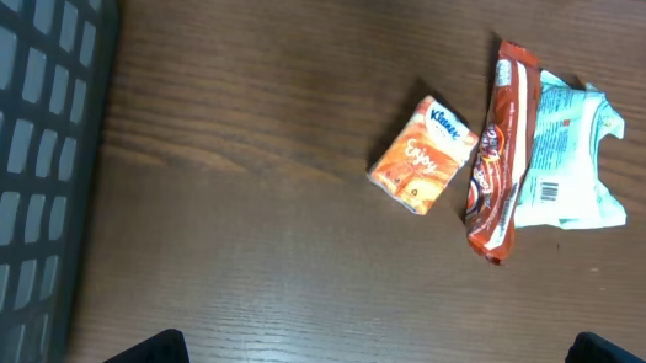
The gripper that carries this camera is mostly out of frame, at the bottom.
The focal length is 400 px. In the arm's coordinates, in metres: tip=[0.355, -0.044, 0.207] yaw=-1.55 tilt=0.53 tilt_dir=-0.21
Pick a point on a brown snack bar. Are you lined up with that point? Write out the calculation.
Brown snack bar: at (507, 138)
Spot straight below the gripper: (335, 273)
Error right in the picture ≈ 0.124 m
Error up in the picture ≈ 0.103 m
Picture right, in the arm's axes = (cos(yaw), sin(yaw)) = (cos(-1.55), sin(-1.55)) = (0.021, -1.000)
Picture up, in the arm's axes = (-sin(yaw), cos(yaw)) = (1.000, 0.021)
Move = error right · picture right + error up · picture up = 0.124 · (0.021, -1.000) + 0.103 · (1.000, 0.021) = (0.106, -0.122) m
Goal = tip + move = (0.355, -0.044) + (0.106, -0.122) = (0.461, -0.166) m
Distance to move = √(0.106² + (-0.122)²) = 0.162 m
Lined up (within 0.02 m)? 0.162 ≥ 0.02, so no
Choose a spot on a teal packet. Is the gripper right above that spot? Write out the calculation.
Teal packet: at (566, 201)
Spot straight below the gripper: (335, 273)
Error right in the picture ≈ 0.167 m
Error up in the picture ≈ 0.057 m
Picture right, in the arm's axes = (cos(yaw), sin(yaw)) = (cos(-1.55), sin(-1.55)) = (0.021, -1.000)
Picture up, in the arm's axes = (-sin(yaw), cos(yaw)) = (1.000, 0.021)
Move = error right · picture right + error up · picture up = 0.167 · (0.021, -1.000) + 0.057 · (1.000, 0.021) = (0.061, -0.166) m
Goal = tip + move = (0.355, -0.044) + (0.061, -0.166) = (0.416, -0.210) m
Distance to move = √(0.061² + (-0.166)²) = 0.177 m
Lined up (within 0.02 m)? 0.177 ≥ 0.02, so no
